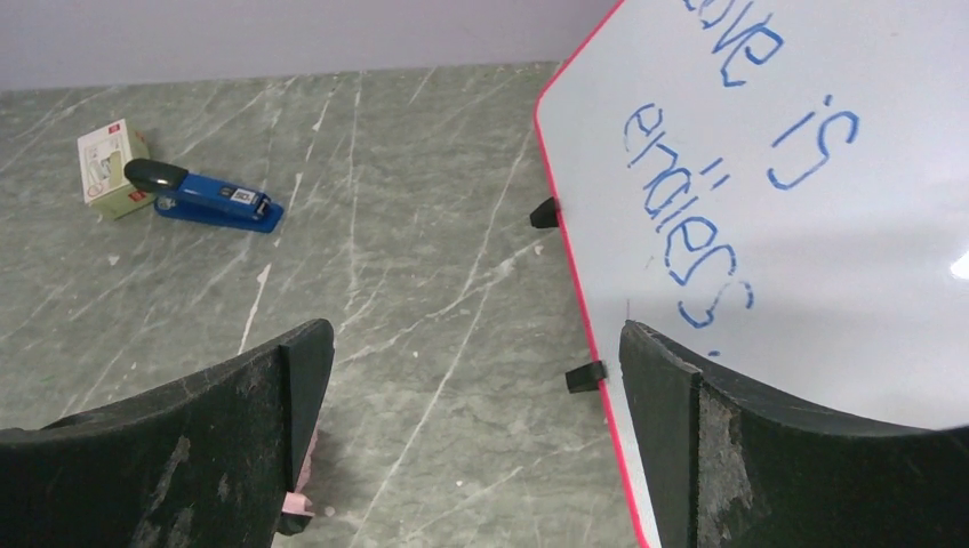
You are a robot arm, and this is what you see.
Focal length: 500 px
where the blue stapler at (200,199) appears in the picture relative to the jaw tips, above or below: above
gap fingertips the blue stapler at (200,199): 445 mm
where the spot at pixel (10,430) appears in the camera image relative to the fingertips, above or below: below
